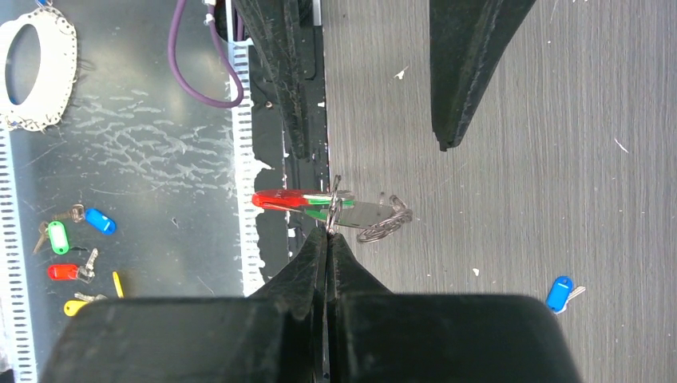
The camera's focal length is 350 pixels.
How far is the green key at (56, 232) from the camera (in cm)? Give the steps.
Physical size ≈ 5.0 cm
Endpoints: (53, 221), (63, 254)
Size in pixels = √((63 − 53)² + (254 − 221)²) = 34 px
Depth = focal length × physical size ÷ size in pixels = 350 × 5.0 ÷ 34 = 51.5 cm
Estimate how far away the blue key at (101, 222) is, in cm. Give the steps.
Physical size ≈ 4.8 cm
Endpoints: (86, 211), (113, 231)
Size in pixels = √((113 − 86)² + (231 − 211)²) = 34 px
Depth = focal length × physical size ÷ size in pixels = 350 × 4.8 ÷ 34 = 49.4 cm
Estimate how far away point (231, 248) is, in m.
0.482
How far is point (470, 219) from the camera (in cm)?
45.5
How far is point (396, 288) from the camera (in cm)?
47.1
